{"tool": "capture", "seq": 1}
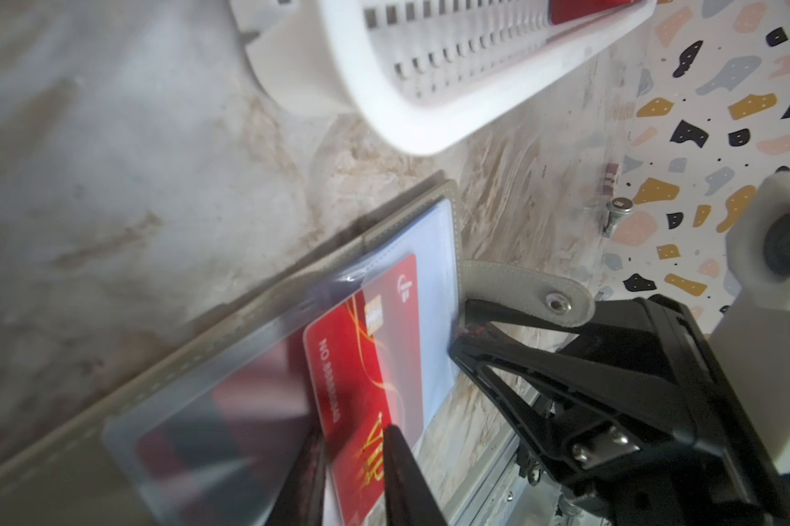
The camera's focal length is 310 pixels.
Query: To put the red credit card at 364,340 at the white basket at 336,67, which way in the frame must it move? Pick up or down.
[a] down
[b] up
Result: [b] up
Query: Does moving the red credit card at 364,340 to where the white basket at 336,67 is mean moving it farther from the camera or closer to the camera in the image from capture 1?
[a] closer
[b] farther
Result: [a] closer
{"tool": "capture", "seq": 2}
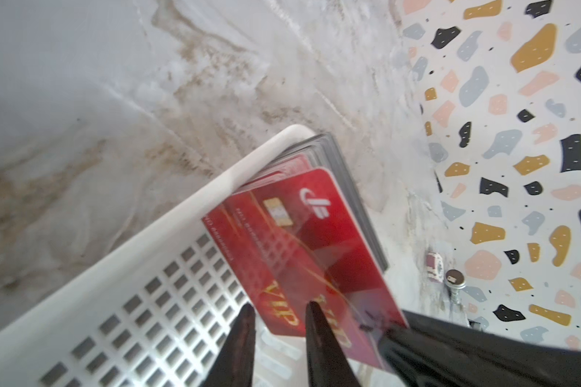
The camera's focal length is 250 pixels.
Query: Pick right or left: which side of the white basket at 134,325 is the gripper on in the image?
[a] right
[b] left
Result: [a] right
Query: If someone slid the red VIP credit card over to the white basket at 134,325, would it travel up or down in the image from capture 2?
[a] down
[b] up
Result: [a] down
